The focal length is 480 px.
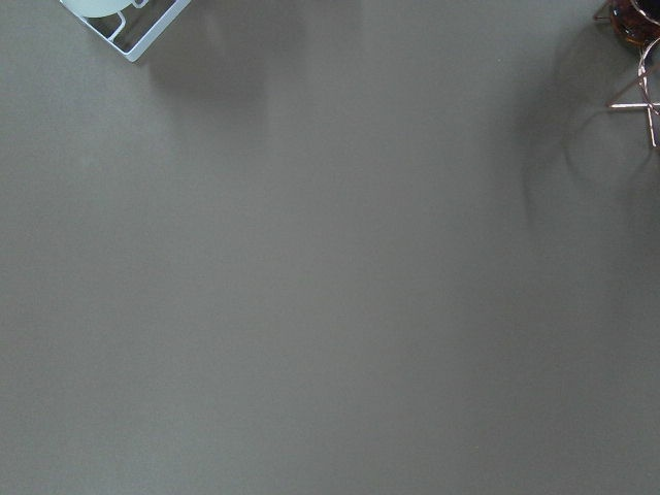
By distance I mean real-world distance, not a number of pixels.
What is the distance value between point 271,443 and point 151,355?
5.24 inches

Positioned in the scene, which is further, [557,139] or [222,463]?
[557,139]

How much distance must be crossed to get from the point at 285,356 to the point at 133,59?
319mm

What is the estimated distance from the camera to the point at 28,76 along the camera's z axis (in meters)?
0.47

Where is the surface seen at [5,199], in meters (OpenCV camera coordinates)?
(-0.307, -0.048, 0.452)

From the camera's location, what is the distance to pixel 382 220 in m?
0.44

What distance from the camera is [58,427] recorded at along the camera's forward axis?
0.42m

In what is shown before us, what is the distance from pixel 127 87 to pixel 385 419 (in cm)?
39.2

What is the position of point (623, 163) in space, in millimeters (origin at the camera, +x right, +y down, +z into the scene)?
(268, -80, 439)

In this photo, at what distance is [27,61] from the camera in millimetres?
468

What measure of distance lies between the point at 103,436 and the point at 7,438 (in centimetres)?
8.8

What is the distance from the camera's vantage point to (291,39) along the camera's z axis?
46.3 cm

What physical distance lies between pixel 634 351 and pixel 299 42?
1.362ft

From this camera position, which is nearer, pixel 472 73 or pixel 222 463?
pixel 222 463

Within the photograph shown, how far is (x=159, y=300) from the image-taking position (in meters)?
0.44

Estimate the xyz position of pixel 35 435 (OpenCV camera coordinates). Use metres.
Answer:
(-0.262, 0.165, 0.424)

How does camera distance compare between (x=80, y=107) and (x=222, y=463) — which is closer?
(x=222, y=463)

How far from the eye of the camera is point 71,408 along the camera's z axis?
1.396ft

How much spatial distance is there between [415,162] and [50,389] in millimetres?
389

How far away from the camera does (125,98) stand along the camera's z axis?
46.1 centimetres

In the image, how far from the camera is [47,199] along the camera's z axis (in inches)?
17.73
